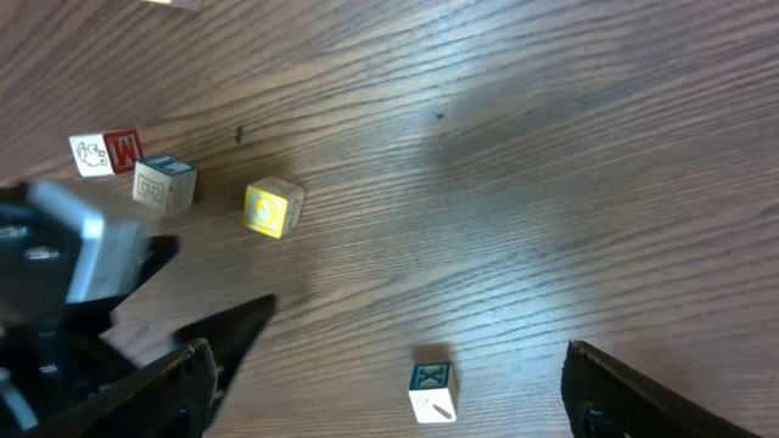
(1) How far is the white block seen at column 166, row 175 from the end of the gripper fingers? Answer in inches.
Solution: The white block seen at column 166, row 175 is 9.6 inches away.
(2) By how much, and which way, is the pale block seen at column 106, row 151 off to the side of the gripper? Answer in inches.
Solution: My estimate is 7.8 inches to the left.
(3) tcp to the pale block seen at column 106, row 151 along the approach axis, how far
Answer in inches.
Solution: 7.8 inches or so.
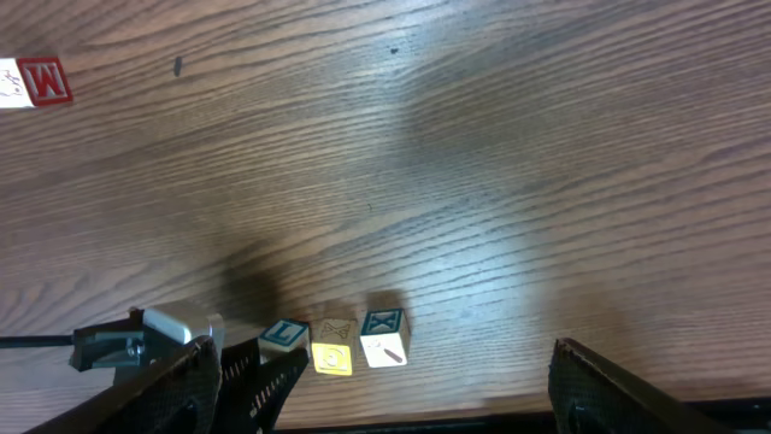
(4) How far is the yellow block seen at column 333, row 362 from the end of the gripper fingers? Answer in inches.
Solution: The yellow block seen at column 333, row 362 is 8.8 inches away.
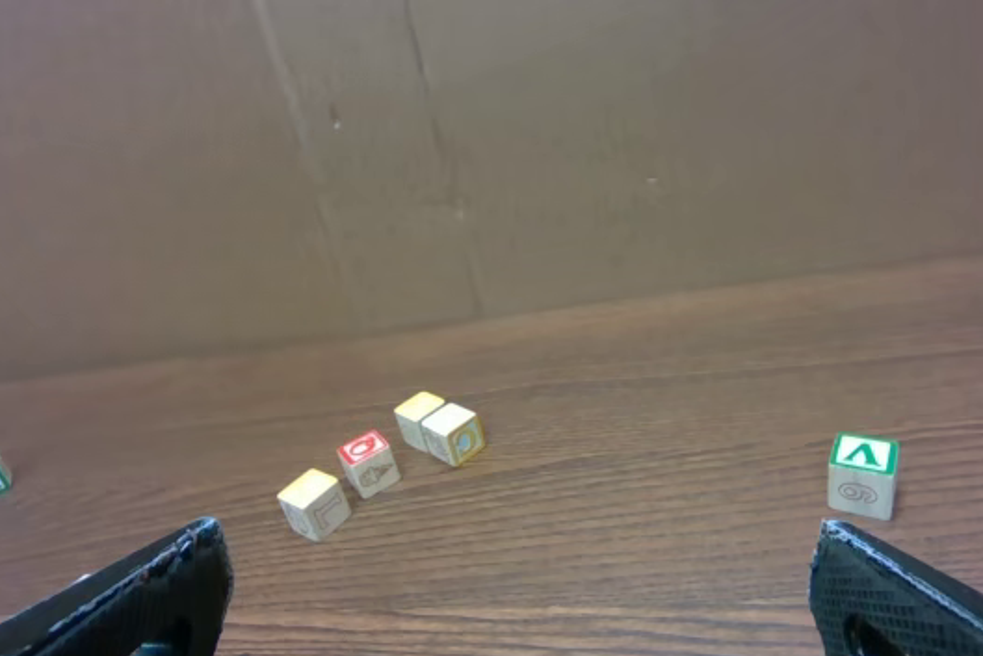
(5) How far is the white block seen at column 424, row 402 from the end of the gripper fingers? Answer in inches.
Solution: The white block seen at column 424, row 402 is 14.6 inches away.
